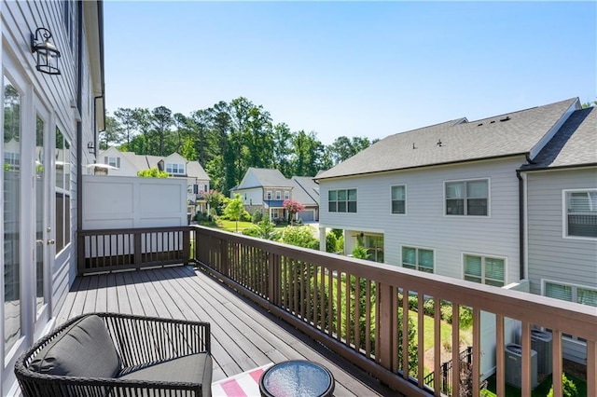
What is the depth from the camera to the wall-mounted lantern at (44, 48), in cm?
234.2
